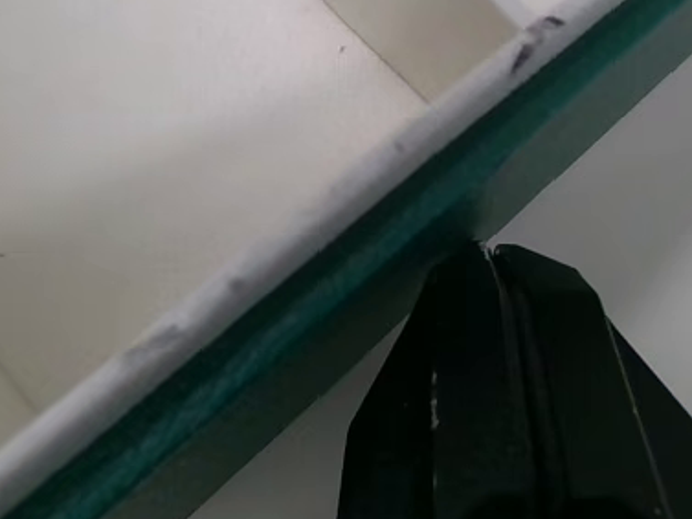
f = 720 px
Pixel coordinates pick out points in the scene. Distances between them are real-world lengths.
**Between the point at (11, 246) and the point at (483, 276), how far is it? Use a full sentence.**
A straight line from the point at (483, 276) to the point at (11, 246) would be 81 millimeters long.

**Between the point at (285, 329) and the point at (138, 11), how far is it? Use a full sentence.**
A straight line from the point at (138, 11) to the point at (285, 329) would be 95 millimeters long.

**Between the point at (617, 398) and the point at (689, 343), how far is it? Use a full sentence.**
A straight line from the point at (689, 343) to the point at (617, 398) would be 68 millimeters long.

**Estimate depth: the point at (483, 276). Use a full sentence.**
Relative to the camera, the point at (483, 276) sits at a depth of 77 millimeters.

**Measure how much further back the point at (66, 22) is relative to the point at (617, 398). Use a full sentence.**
The point at (66, 22) is more remote from the camera than the point at (617, 398) by 69 millimeters.

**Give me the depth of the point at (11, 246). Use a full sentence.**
The depth of the point at (11, 246) is 121 millimeters.

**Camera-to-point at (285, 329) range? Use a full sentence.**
The point at (285, 329) appears at a camera distance of 59 millimeters.

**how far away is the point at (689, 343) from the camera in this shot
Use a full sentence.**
The distance from the camera to the point at (689, 343) comes out to 121 millimeters.

